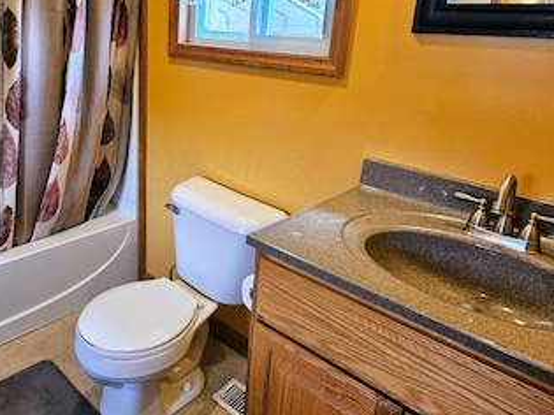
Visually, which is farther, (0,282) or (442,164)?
(0,282)

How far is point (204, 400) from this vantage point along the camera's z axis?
1.78m

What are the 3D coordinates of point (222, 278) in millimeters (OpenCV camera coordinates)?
(-207, 243, 1660)

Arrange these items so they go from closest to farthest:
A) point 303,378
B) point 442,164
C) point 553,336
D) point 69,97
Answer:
1. point 553,336
2. point 303,378
3. point 442,164
4. point 69,97

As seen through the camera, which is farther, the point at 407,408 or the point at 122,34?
the point at 122,34

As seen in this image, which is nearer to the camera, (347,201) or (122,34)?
(347,201)

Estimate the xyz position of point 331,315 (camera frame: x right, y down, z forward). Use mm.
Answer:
(97, 214, 1010)

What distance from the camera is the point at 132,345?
4.62 ft

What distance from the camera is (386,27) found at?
4.32 feet

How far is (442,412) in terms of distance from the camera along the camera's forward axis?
3.04ft

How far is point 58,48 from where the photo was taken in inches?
63.9

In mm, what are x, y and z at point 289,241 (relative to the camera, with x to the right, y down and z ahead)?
(16, 70, 1062)

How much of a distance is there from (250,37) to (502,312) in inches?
44.5

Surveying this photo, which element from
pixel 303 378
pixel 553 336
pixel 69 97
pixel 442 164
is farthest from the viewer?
pixel 69 97

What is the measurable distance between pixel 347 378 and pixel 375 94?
0.78 meters

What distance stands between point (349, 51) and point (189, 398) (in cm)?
132

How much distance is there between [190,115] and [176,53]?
0.83ft

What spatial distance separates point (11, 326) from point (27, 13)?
1.27m

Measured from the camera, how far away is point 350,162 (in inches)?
58.5

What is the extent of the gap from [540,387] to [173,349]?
1.00m

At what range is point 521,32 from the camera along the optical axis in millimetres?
1148

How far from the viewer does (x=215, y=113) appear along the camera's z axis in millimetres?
1752

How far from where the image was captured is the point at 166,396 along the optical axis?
5.58 feet
